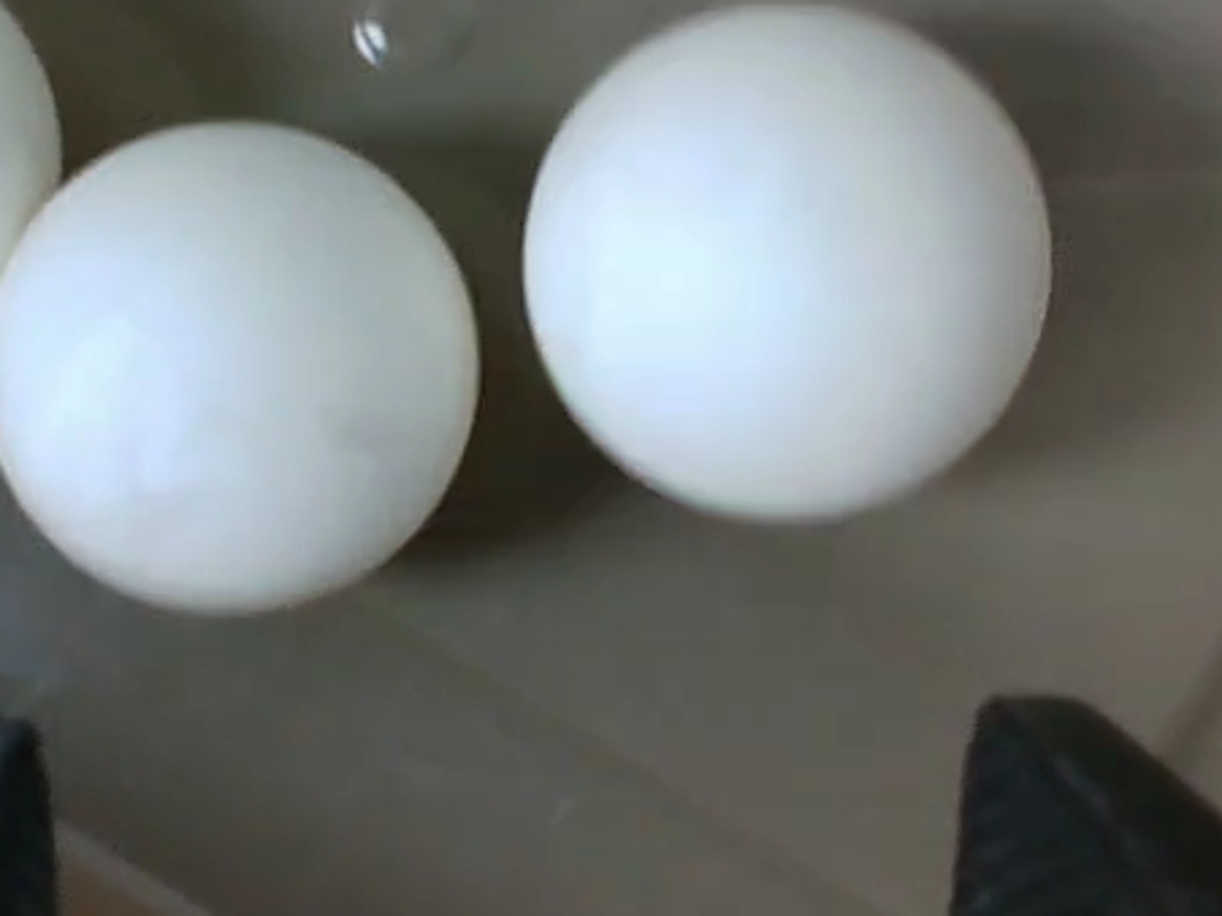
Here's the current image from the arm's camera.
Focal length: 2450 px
Would 'it's to the right of the matte white ball at (x=231, y=331)' be a correct hint for locating the table tennis ball at (x=784, y=215) in this photo?
yes

If things can only be pushed leftward in the camera's view, which of the matte white ball at (x=231, y=331) or the table tennis ball at (x=784, y=215) should be pushed to widen the gap between them?
the matte white ball

